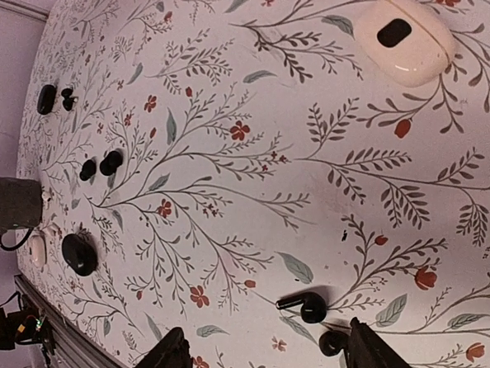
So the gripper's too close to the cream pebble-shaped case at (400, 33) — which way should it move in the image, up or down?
down
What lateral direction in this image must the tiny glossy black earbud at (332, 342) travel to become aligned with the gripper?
left
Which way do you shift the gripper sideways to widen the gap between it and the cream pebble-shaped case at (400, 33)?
left
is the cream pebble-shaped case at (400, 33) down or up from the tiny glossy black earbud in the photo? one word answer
up
